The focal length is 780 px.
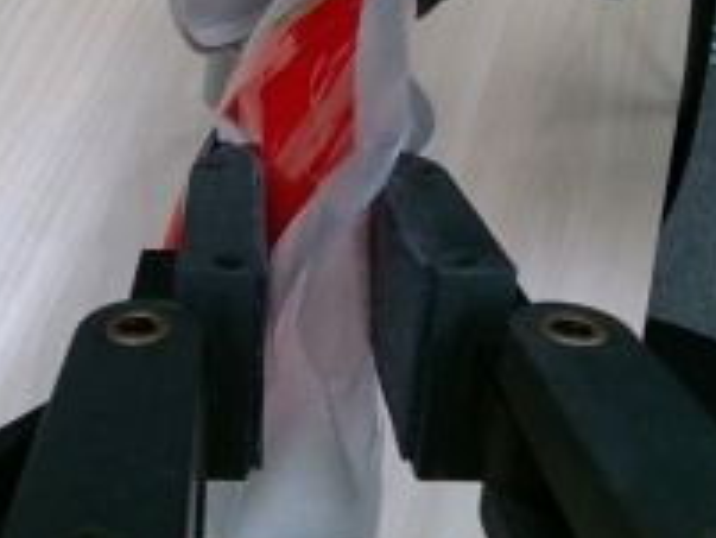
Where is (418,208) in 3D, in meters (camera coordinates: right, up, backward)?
(0.007, 0.008, -0.099)

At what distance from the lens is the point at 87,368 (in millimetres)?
69

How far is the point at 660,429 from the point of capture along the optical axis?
6.7 cm

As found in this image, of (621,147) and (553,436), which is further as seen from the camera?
(621,147)

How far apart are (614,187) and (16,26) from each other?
0.341 m

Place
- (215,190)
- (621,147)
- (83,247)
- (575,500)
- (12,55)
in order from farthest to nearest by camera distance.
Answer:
(621,147) > (12,55) > (83,247) > (215,190) > (575,500)

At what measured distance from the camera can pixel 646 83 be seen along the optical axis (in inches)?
18.24

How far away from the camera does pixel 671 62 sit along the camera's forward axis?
47.3 centimetres

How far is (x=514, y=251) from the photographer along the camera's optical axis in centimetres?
40.7

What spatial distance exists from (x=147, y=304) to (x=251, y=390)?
0.016m

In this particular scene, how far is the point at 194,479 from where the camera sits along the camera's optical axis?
0.199 feet

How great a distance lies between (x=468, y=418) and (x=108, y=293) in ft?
0.978

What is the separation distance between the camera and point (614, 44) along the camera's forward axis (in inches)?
18.57

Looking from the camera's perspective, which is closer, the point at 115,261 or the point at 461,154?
the point at 115,261

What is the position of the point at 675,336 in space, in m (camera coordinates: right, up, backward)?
(0.196, -0.041, -0.514)

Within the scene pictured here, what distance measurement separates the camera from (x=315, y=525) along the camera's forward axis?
0.366 ft
